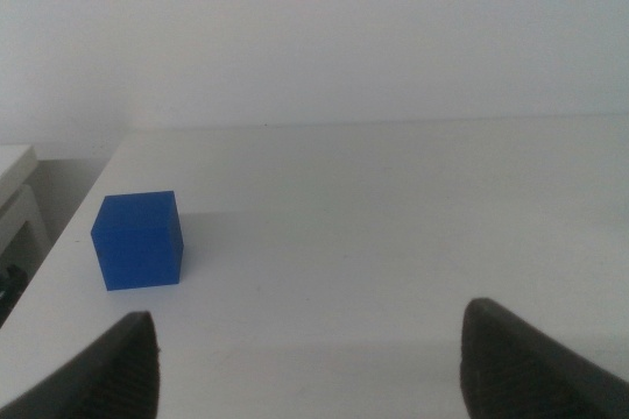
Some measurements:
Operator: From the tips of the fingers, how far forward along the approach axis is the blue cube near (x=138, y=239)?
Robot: 23.3 centimetres
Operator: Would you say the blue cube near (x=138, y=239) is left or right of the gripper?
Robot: left
